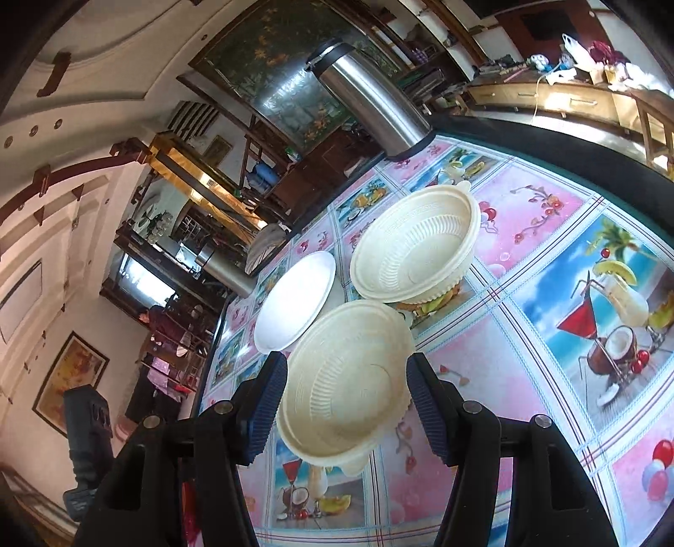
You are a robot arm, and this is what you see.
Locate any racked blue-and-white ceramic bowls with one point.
No racked blue-and-white ceramic bowls in view.

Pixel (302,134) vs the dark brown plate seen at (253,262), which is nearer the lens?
No dark brown plate in this image.

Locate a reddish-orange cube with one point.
Reddish-orange cube not found.

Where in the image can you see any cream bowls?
(350,379)

